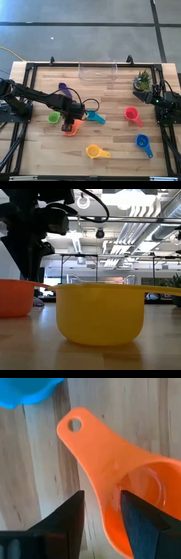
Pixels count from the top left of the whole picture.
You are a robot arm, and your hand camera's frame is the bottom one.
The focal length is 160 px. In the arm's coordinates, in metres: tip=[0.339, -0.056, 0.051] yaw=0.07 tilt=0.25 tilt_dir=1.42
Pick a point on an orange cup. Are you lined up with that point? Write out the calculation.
Orange cup: pixel (154, 488)
Spot straight below the gripper: (103, 496)
Gap right in the picture ≈ 0.057 m
Gap up in the picture ≈ -0.005 m (measured parallel to the ground, though from here the point appears above the landing spot)
Picture right, in the arm's axes = (cos(yaw), sin(yaw)) = (cos(0.07), sin(0.07)) = (0.998, 0.070)
Picture up, in the arm's axes = (-sin(yaw), cos(yaw)) = (-0.070, 0.998)
Move = gap right · picture right + gap up · picture up = 0.057 · (0.998, 0.070) + (-0.005) · (-0.070, 0.998) = (0.057, -0.001) m
New position = tip + move = (0.339, -0.056) + (0.057, -0.001) = (0.396, -0.057) m
Distance to move = √(0.057² + (-0.001)²) = 0.057 m
Lined up (within 0.02 m)? 0.057 ≥ 0.02, so no
